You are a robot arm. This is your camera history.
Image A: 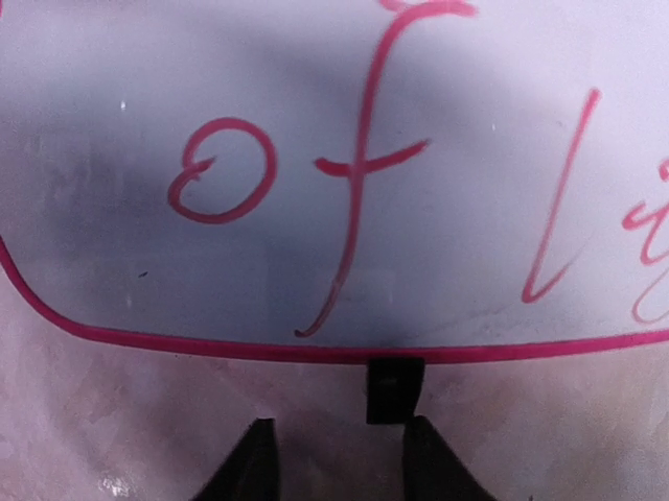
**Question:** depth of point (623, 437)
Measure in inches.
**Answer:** Approx. 3.5 inches.

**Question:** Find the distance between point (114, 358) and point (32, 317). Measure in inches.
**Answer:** Approx. 2.0 inches.

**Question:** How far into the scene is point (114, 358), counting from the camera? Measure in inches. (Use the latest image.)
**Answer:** Approx. 4.3 inches.

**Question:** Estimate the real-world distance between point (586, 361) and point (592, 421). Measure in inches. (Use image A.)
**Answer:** Approx. 0.8 inches.

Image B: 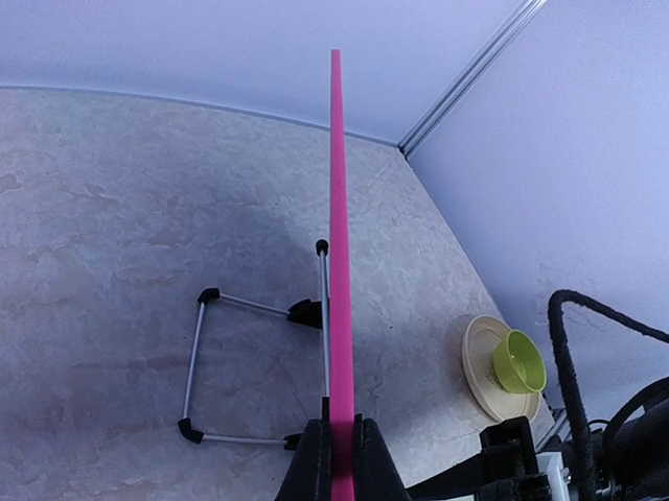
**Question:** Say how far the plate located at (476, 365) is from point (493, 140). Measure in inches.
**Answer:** Approx. 19.8 inches.

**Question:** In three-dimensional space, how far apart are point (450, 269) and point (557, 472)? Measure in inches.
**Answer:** Approx. 22.7 inches.

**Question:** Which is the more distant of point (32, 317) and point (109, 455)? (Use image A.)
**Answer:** Point (32, 317).

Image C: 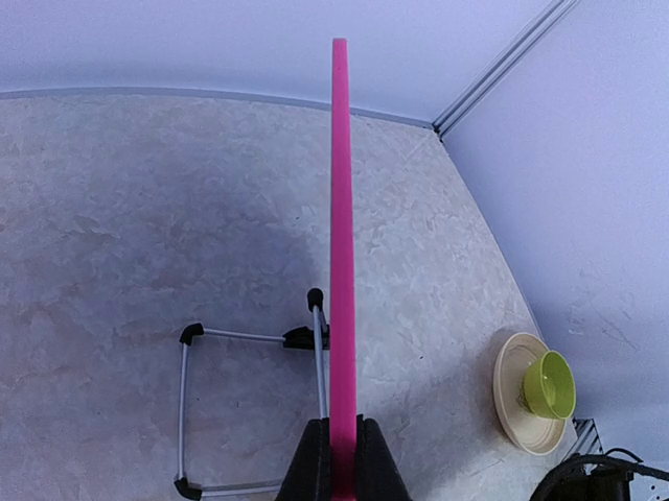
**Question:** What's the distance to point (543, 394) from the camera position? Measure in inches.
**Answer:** Approx. 17.9 inches.

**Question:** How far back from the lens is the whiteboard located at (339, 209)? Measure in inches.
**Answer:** Approx. 4.1 inches.

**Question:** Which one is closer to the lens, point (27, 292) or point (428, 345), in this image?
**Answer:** Point (27, 292).

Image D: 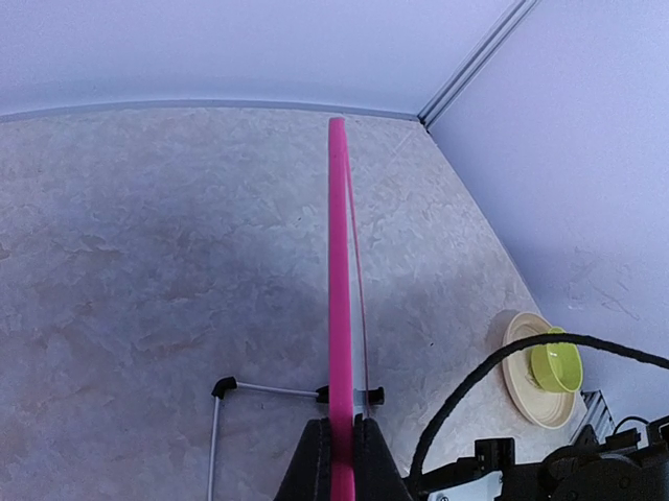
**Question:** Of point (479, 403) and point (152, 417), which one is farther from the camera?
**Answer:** Point (479, 403).

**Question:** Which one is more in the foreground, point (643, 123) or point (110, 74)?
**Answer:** Point (110, 74).

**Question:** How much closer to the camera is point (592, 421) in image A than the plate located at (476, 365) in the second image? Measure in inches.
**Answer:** 17.0 inches.

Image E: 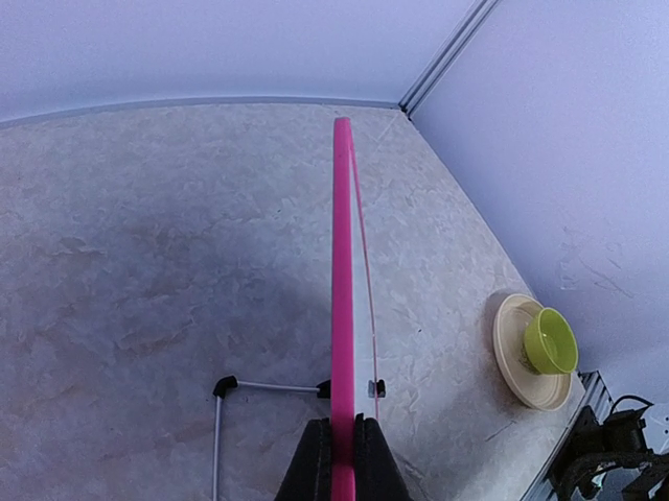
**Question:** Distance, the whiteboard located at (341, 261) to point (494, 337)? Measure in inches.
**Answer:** Approx. 18.0 inches.

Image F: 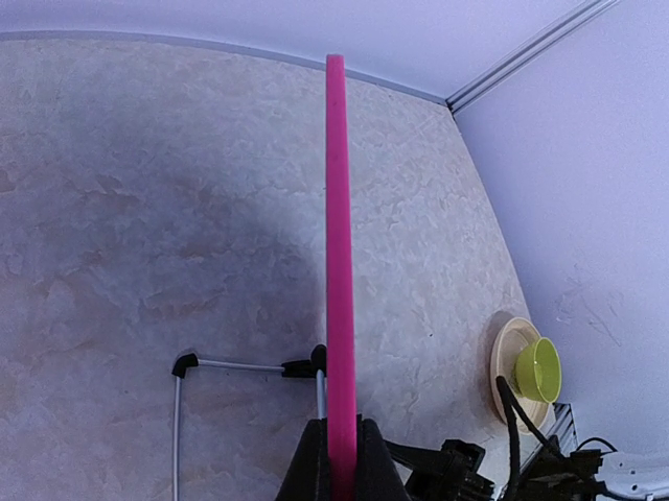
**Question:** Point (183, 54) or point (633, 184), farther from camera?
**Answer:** Point (633, 184).

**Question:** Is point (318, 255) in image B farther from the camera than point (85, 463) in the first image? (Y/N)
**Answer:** Y.

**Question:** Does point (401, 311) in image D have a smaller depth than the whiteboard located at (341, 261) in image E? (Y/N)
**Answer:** N.

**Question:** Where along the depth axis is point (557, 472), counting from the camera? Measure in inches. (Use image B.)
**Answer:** Approx. 4.1 inches.

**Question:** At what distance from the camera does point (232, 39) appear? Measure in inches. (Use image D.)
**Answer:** Approx. 17.7 inches.

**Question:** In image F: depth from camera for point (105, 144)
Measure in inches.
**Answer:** Approx. 11.7 inches.

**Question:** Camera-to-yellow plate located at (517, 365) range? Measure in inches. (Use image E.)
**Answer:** Approx. 19.4 inches.

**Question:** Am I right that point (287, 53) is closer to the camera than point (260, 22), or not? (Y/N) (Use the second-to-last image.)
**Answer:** N.

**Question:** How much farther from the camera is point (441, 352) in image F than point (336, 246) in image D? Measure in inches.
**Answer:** 13.7 inches.

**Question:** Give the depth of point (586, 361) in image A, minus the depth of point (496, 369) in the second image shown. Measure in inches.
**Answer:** -16.9 inches.

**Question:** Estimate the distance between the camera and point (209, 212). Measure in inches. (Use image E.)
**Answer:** Approx. 15.9 inches.

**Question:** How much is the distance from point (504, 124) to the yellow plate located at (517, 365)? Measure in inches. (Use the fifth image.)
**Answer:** Approx. 18.6 inches.

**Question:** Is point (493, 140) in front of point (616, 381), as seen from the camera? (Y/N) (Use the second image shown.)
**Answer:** N.

